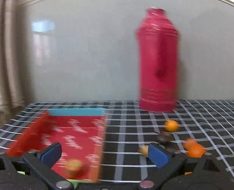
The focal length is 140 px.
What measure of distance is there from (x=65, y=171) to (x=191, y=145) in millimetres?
249

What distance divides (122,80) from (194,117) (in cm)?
32.4

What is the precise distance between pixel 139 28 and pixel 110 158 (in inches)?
16.05

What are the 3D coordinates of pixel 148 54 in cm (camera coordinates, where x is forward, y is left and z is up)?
(42.6, -10.0, 12.9)

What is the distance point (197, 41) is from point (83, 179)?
0.657 meters

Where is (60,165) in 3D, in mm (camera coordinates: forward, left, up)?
(234, 109, -135)

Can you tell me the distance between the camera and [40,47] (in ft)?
1.901

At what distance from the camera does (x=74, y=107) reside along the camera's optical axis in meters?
0.541

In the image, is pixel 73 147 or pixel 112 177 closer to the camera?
pixel 112 177

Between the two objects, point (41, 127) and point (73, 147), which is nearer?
point (73, 147)

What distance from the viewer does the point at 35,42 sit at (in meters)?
0.574

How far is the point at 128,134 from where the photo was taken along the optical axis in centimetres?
35.4

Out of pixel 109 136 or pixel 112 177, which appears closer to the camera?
pixel 112 177

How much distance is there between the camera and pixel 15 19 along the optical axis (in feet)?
1.779

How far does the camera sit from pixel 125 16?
529mm

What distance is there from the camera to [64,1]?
0.520 m

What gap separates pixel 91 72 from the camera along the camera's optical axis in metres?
0.598
